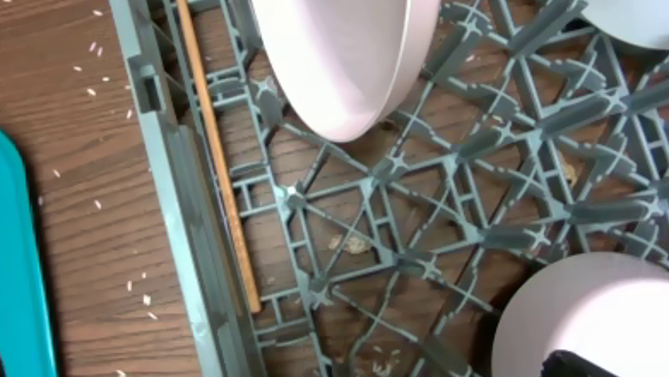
Question: Camera-to-pixel (430, 204) range? (in millimeters) A rough figure will do.
Answer: about 344 mm

Question: Find the distance between the wooden table near (98, 59) and the camera. (in millimeters) A rough figure will do.
Answer: about 360 mm

Question: Depth of the wooden chopstick near (221, 167) from the viewer? (in millimeters) A rough figure will do.
Answer: about 330 mm

Question: What distance separates pixel (438, 95) from the camera? (in millimeters) A rough figure will do.
Answer: about 360 mm

